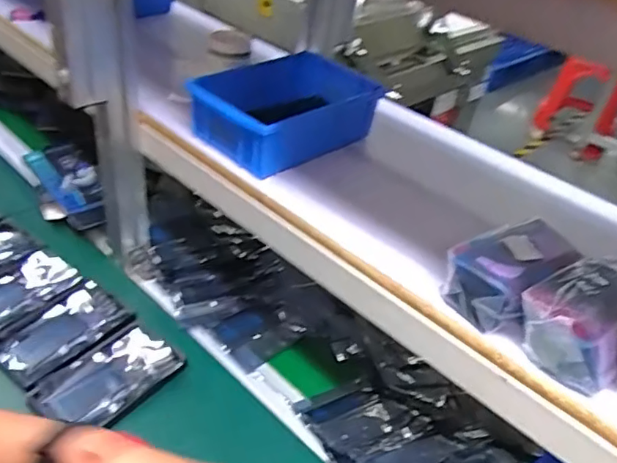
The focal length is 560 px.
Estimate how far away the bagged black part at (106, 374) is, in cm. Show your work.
Endpoints: (47, 417), (163, 340)
Actual size ≈ 16.0 cm
Apparent size = √((163 − 47)² + (417 − 340)²) = 139 px
Depth = focal length × actual size ÷ apparent size = 560 × 16.0 ÷ 139 = 64.5 cm
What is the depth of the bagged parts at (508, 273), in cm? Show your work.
Endpoints: (543, 220), (464, 317)
Actual size ≈ 10.4 cm
Apparent size = √((543 − 464)² + (317 − 220)²) = 125 px
Depth = focal length × actual size ÷ apparent size = 560 × 10.4 ÷ 125 = 46.6 cm
